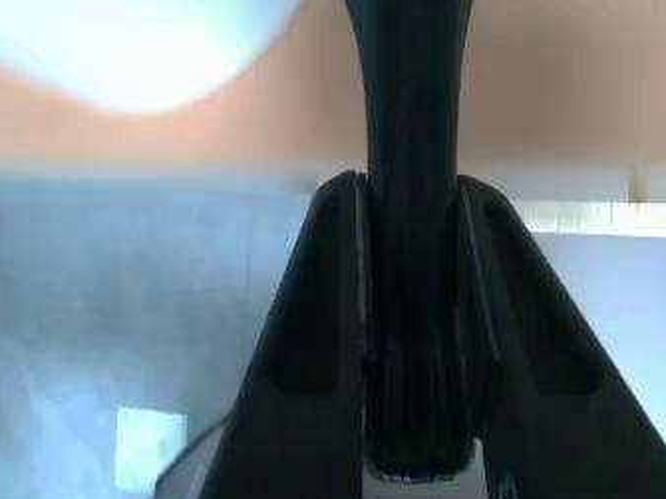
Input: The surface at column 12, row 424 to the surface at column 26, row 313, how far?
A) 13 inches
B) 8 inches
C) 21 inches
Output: B)
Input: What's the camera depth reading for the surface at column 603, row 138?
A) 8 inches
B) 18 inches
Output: A)
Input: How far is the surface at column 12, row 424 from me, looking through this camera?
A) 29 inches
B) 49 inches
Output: B)
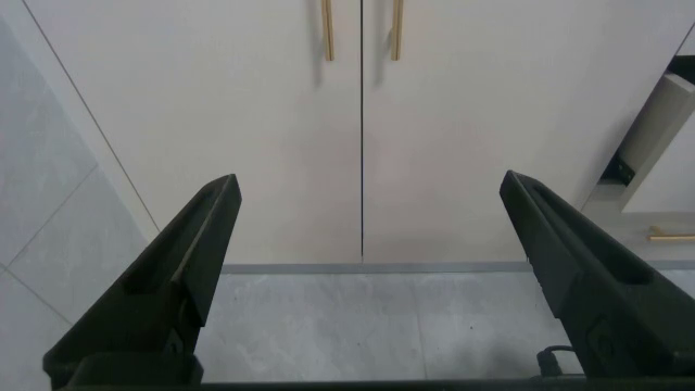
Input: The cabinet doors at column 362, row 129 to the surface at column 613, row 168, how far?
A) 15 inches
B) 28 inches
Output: A)
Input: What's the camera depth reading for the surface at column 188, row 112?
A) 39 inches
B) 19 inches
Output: B)
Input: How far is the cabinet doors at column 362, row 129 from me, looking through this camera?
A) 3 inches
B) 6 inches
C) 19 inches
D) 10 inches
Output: C)
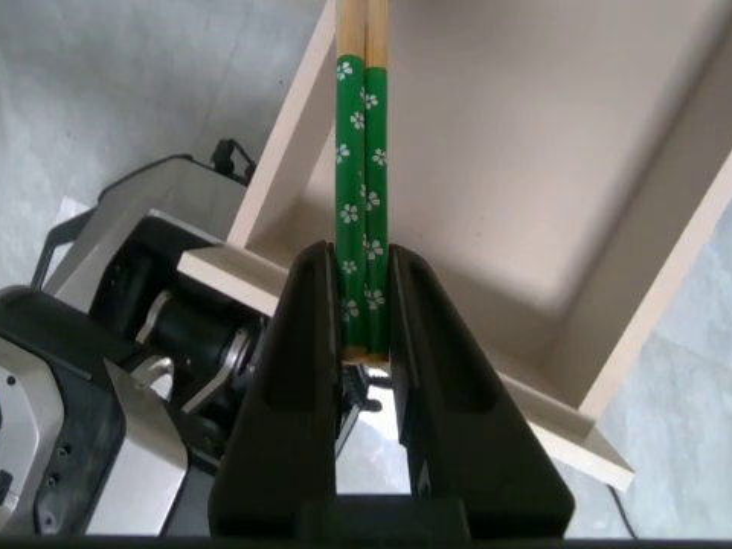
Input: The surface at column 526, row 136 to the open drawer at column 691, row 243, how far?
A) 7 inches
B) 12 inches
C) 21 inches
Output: A)
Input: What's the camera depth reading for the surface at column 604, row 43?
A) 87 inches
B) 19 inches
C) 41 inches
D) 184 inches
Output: B)
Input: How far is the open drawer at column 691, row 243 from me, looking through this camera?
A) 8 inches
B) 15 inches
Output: B)
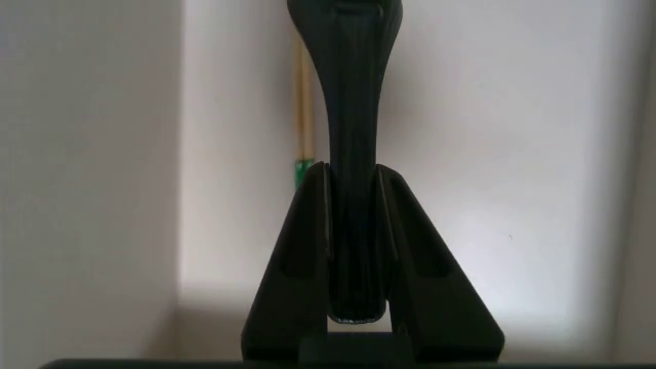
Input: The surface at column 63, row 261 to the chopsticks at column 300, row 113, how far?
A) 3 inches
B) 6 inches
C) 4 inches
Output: B)
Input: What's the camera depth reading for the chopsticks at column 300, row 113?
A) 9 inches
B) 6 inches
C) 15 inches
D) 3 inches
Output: A)
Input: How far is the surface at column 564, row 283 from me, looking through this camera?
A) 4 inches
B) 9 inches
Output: B)
